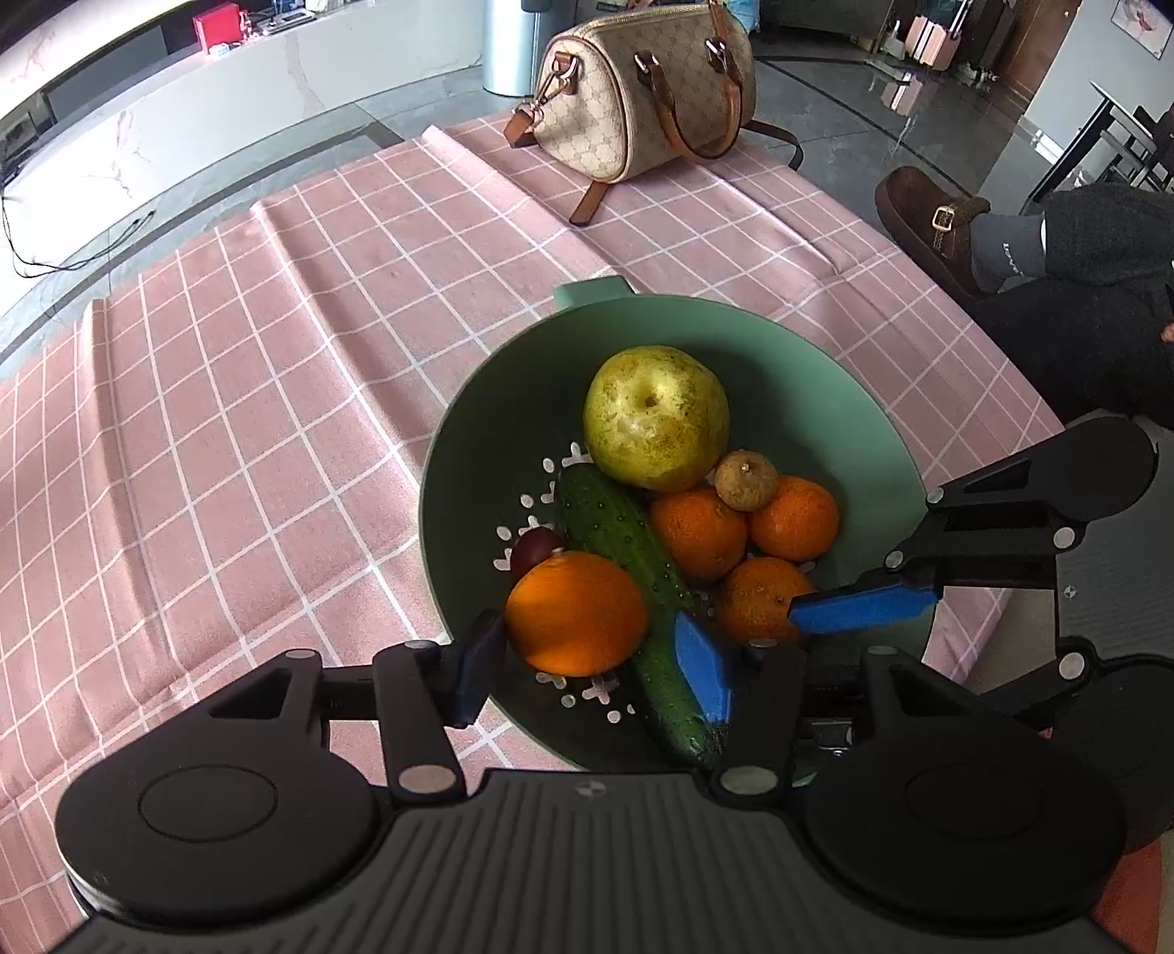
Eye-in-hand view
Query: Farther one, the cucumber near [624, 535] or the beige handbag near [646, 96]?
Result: Looks like the beige handbag.
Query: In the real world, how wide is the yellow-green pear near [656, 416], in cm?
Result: About 6.0 cm across.
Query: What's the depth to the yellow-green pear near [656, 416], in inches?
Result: I'd estimate 7.9 in.
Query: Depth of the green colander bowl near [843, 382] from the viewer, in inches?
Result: Estimated at 8.7 in.
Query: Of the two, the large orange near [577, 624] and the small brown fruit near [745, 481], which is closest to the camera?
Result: The large orange, by the look of it.
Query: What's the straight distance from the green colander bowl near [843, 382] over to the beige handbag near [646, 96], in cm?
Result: I'd say 28.3 cm.
